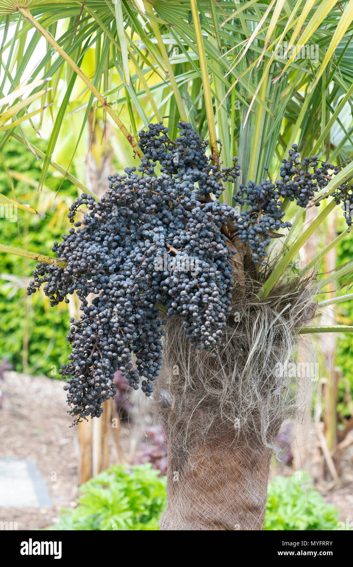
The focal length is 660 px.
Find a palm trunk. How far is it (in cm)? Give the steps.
Location: (217, 487)
Edges: (160, 519), (269, 465)
Apparent size = sqrt((269 - 160)^2 + (519 - 465)^2) = 122 px
Actual size ≈ 20.5 cm
Depth = focal length * actual size / apparent size = 660 * 20.5 / 122 = 110.9 cm
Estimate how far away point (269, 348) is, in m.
1.096
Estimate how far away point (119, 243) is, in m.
0.994
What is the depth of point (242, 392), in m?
1.100
